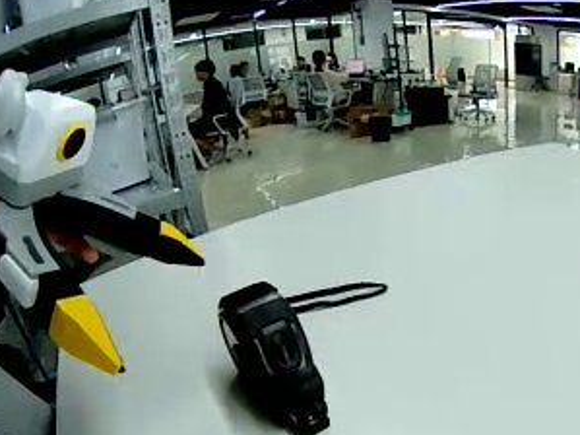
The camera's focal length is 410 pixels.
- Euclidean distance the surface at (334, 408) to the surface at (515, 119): 552 cm.
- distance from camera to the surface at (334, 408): 27 cm.
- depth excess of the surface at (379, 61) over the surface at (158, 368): 570 cm.
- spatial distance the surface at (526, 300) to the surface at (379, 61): 635 cm.
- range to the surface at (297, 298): 40 cm.
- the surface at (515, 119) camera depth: 474 cm.
